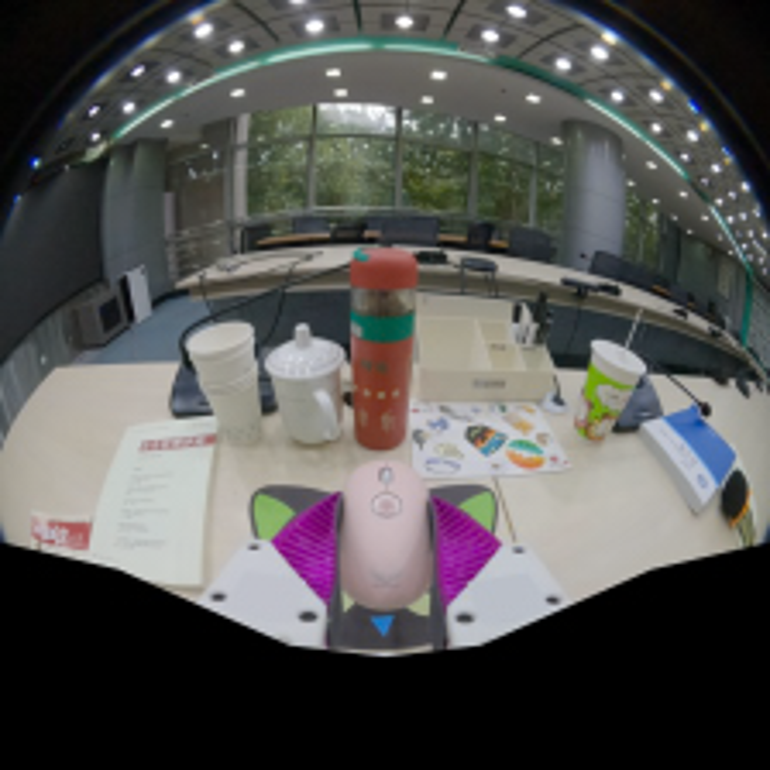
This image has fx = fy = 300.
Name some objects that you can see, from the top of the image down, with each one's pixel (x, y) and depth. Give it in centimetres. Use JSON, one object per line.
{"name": "red thermos bottle", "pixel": [383, 283], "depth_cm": 25.7}
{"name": "beige storage box", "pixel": [465, 348], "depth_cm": 45.7}
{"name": "white paper cup", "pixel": [225, 352], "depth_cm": 27.3}
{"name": "white lidded mug", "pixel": [304, 372], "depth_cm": 29.5}
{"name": "green drink cup", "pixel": [613, 372], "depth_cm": 29.2}
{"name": "white paper cup", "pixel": [238, 410], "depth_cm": 31.9}
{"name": "sticker sheet", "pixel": [448, 438], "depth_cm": 37.3}

